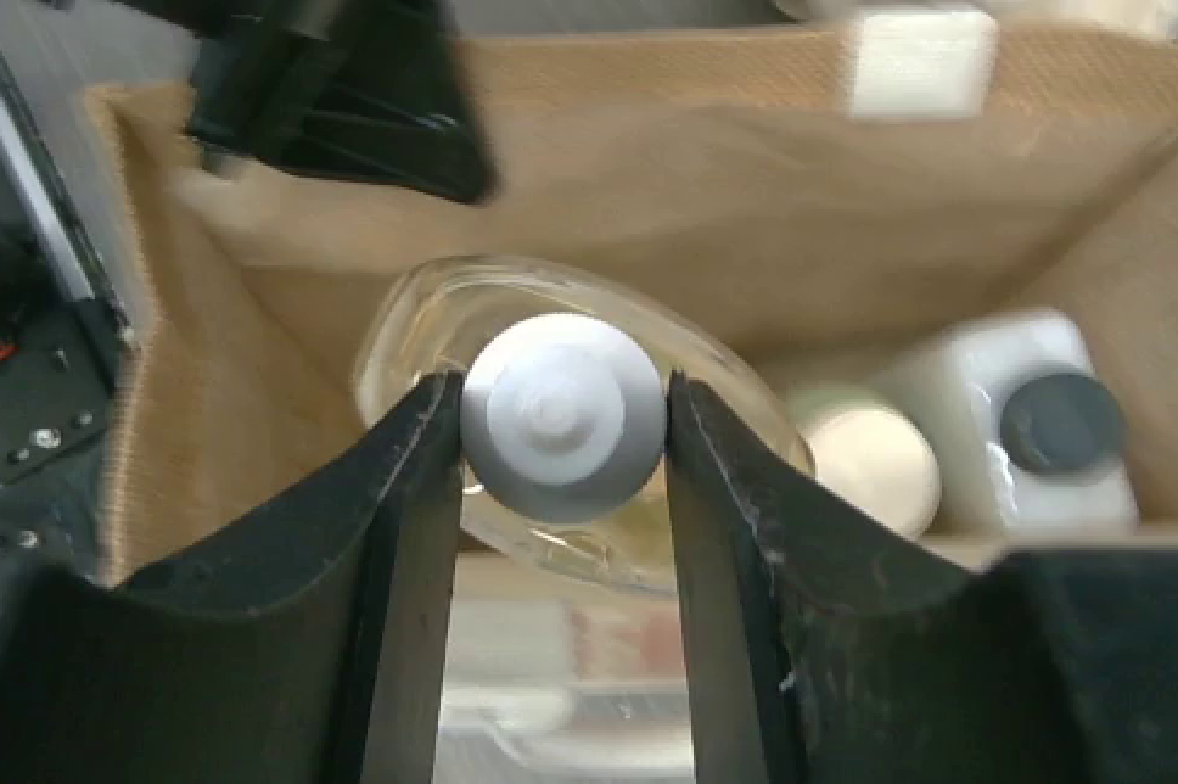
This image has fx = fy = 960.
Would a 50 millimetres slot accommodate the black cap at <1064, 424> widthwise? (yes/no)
Yes.
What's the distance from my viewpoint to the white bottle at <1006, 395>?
Approximately 309 millimetres.
